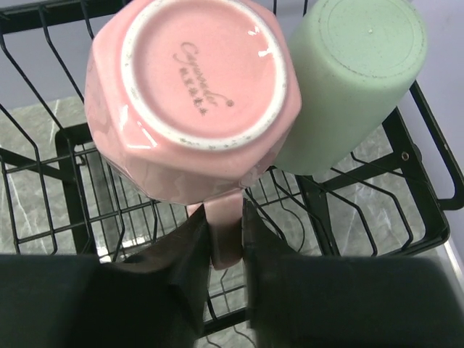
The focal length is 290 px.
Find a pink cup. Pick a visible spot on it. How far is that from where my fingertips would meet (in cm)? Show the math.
Where the fingertips would meet: pixel (227, 208), depth ≈ 14.9 cm
Pink cup: pixel (193, 98), depth ≈ 8.9 cm
Ahead = object depth - fingertip depth = 8.9 - 14.9 = -6.0 cm
Right of the fingertips ≈ -0.8 cm
Down from the fingertips ≈ -4.2 cm
Straight-line distance = √(ahead² + right² + down²) = √((-6.0)² + (-0.8)² + (-4.2)²) = 7.4 cm
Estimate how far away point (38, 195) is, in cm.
37.7
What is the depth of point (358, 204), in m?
0.42
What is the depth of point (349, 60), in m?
0.12
